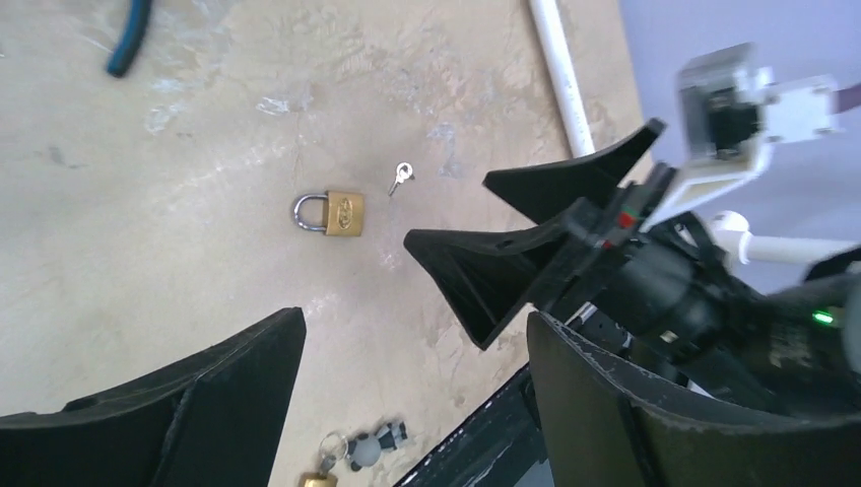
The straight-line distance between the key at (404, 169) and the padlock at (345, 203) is 7.3 centimetres.
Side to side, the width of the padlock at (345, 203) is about 3.5 centimetres.
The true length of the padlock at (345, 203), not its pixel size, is 5.6 centimetres.
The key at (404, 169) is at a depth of 40.5 centimetres.
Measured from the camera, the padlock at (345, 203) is 36.1 centimetres away.
